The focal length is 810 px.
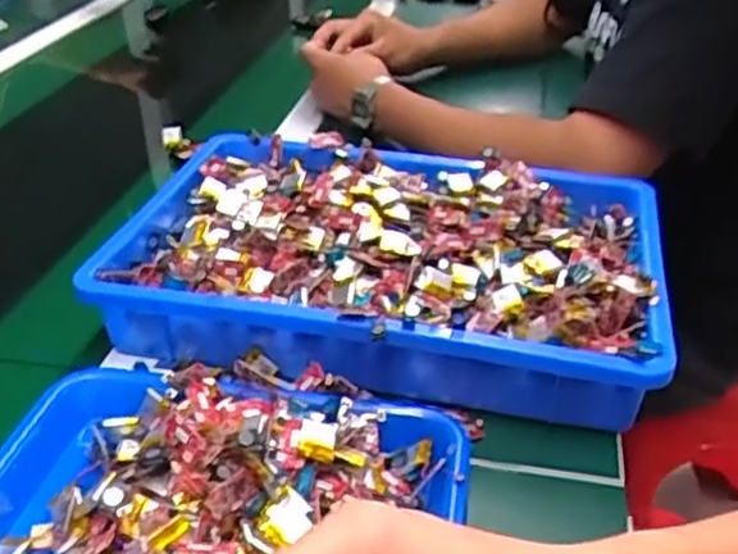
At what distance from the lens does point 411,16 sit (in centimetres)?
131.8

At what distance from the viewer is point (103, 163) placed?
4.592 ft

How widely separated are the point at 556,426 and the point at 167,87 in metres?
0.976

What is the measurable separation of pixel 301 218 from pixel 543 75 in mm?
541

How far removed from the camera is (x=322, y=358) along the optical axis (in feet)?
1.678

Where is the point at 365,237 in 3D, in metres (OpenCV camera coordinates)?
(-0.002, -0.029, 0.597)

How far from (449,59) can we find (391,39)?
0.267ft

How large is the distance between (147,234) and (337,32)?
17.73 inches

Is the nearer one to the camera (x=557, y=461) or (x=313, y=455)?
(x=313, y=455)

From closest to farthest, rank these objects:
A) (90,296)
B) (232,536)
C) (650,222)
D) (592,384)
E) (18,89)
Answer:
(232,536) → (592,384) → (90,296) → (650,222) → (18,89)

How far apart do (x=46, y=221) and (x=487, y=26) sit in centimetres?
88.5

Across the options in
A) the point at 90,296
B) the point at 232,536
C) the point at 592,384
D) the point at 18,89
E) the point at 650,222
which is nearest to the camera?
the point at 232,536

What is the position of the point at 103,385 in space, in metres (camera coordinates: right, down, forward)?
(-0.158, 0.064, 0.487)

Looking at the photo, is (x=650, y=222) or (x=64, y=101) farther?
(x=64, y=101)

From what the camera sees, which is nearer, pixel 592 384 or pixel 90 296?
pixel 592 384

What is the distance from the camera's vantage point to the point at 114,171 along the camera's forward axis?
143.7 cm

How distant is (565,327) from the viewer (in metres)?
0.468

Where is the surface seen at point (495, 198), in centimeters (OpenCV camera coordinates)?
(9.7, -6.1, 62.4)

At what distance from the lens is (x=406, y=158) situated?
0.662 metres

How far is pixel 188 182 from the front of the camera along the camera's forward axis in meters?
0.640

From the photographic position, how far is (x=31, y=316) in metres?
1.548

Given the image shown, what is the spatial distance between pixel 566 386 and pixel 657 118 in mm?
278

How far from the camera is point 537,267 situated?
0.542 metres
